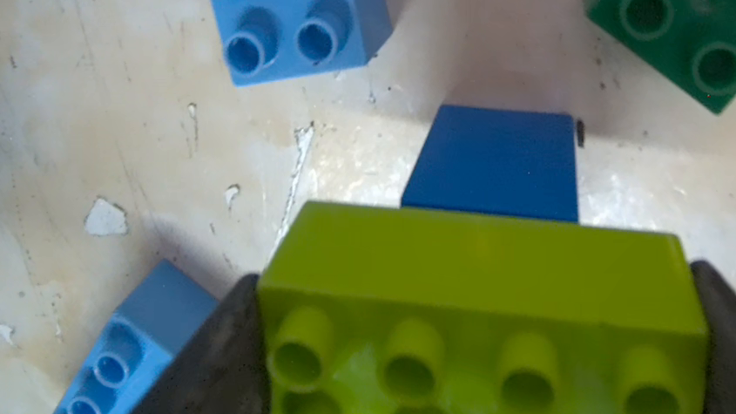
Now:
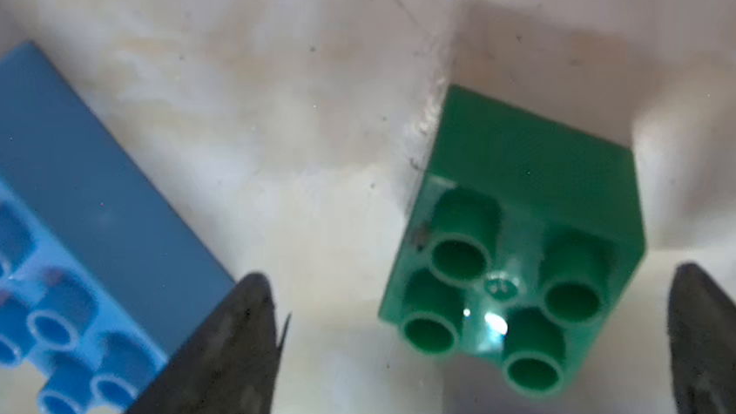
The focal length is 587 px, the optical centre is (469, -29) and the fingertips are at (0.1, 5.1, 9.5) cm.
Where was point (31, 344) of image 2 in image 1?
out of view
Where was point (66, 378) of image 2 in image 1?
[268, 19]
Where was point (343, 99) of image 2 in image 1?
out of view
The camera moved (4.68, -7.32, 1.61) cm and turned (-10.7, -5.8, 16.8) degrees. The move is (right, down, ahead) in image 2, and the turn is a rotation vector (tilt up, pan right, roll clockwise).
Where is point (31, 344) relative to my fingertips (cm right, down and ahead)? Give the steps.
Match in image 1: out of view, so can't triangulate
Depth ≈ 10.7 cm
Right of the camera ≈ -8.0 cm
Down from the camera ≈ 6.4 cm
From the fingertips = (right, down, depth) - fingertips = (-8.0, 6.4, 10.7) - (0.1, 5.1, 9.5) = (-8.1, 1.3, 1.2) cm
Would closing now pinch that exact spot? no
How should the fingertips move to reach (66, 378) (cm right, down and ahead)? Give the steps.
Match in image 1: (268, 19)
Lens distortion: small
Corrected for the turn = (268, 19) rotated by (10.7, 5.8, -16.8) degrees = (339, -43)
Disparity in y = -43 - 378 = -421 px
Pixels from centre = -43 - (-29) = -14 px
Depth = (focal length · move down - pixels from centre · move ahead) / disparity = (587 · (-7.32) - (-14) · 1.61) / (-421) = (-4296.84 - (-22.54)) / (-421) = -4274.3 / (-421) = 10.2 cm
Right of the camera ≈ -7.0 cm
Down from the camera ≈ 6.6 cm
From the fingertips = (right, down, depth) - fingertips = (-7.0, 6.6, 10.2) - (0.1, 5.1, 9.5) = (-7.1, 1.5, 0.7) cm
Would closing now pinch that exact spot? no
